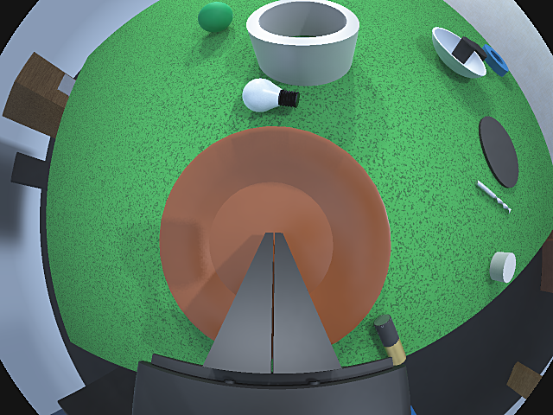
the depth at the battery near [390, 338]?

105mm.

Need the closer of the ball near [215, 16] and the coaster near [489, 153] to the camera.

The coaster.

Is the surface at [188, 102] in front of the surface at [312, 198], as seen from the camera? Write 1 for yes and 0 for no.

0

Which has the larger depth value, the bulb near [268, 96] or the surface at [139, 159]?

The surface at [139, 159].

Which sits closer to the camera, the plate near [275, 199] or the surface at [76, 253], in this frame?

The plate near [275, 199].

